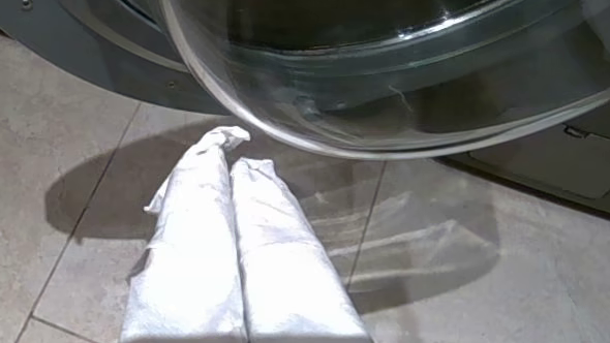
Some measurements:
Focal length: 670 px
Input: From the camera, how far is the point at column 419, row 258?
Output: ~86.7 centimetres
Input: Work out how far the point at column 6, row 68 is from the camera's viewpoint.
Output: ~93.6 centimetres
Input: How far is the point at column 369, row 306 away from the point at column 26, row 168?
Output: ~48.2 centimetres
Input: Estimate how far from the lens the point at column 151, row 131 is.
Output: ~91.2 centimetres
